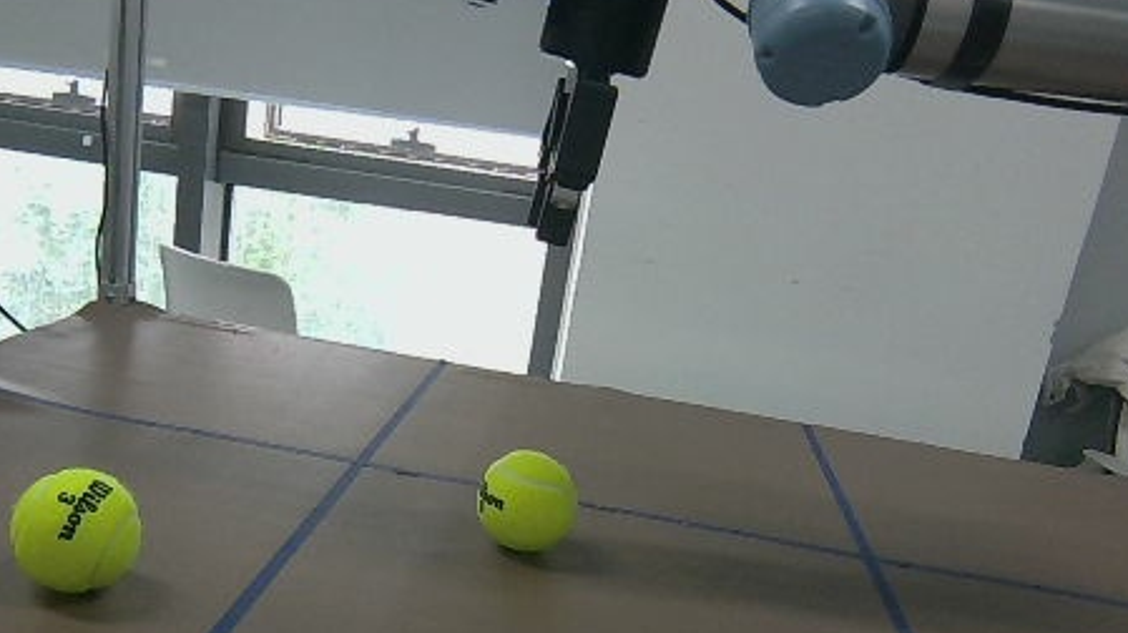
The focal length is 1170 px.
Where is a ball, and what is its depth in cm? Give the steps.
Position in the image: (76, 521)
Endpoints: (14, 546), (138, 515)
Apparent size = sqrt((138 - 14)^2 + (546 - 515)^2) = 128 px
True size: about 6.7 cm
Depth = focal length * true size / apparent size = 1170 * 6.7 / 128 = 61.2 cm
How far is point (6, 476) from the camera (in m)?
0.796
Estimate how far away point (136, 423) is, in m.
0.944
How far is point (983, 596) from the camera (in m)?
0.838
